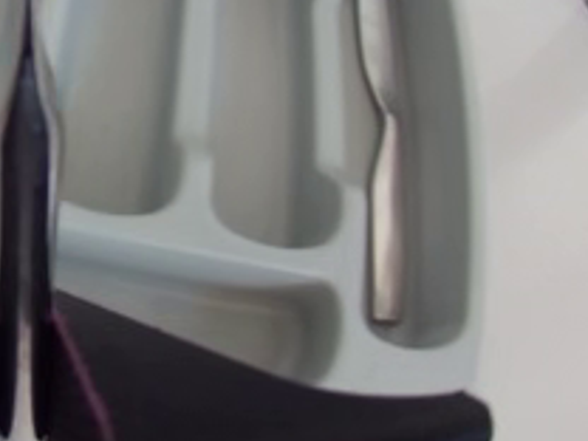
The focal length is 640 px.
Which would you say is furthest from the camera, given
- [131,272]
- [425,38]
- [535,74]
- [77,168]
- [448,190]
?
[535,74]

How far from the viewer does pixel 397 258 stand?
30.7 centimetres

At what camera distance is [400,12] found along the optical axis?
13.73 inches

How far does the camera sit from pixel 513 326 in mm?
333

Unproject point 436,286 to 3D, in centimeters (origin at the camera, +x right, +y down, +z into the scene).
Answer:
(6.4, 2.9, 27.9)

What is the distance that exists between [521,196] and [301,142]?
152 mm

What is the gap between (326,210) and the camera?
0.263m

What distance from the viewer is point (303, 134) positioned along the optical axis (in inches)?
11.66

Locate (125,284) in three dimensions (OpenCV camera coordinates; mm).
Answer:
(-65, 25, 246)

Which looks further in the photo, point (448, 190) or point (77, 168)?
point (448, 190)

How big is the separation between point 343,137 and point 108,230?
13.9cm

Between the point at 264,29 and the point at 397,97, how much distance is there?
7.8 cm

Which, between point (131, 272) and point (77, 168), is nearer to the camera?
point (131, 272)

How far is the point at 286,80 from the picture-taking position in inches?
12.40

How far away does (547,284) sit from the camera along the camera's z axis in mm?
353

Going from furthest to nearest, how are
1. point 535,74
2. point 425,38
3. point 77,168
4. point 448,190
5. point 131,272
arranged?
point 535,74 → point 425,38 → point 448,190 → point 77,168 → point 131,272

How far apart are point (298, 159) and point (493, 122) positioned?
14.8 cm

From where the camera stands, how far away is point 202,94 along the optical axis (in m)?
0.271

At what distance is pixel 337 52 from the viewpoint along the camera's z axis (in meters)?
0.311

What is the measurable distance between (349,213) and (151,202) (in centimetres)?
7.9

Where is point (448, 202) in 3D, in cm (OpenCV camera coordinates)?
(7.2, -0.6, 29.0)

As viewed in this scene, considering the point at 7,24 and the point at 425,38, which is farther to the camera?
the point at 425,38

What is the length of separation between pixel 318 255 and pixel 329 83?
96mm
